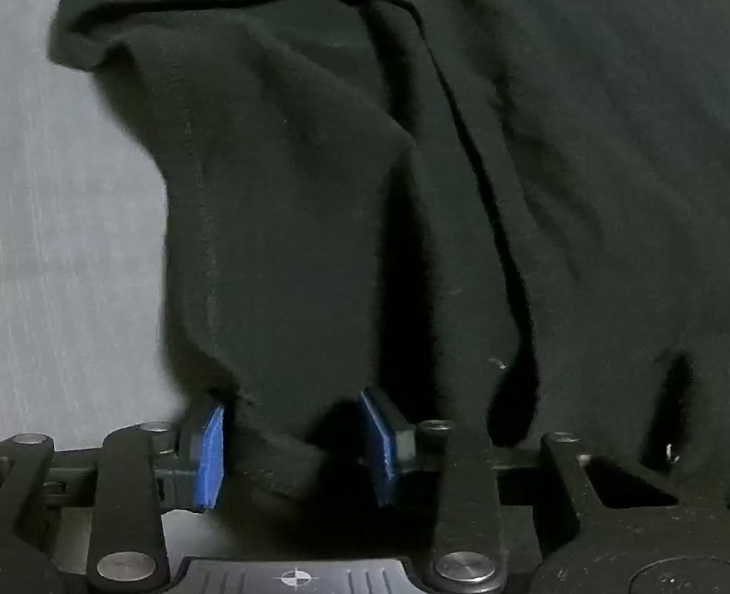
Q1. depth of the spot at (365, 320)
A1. 16.1 centimetres

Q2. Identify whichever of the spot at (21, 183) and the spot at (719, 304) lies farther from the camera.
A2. The spot at (719, 304)

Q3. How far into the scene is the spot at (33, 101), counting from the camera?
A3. 15.8 centimetres

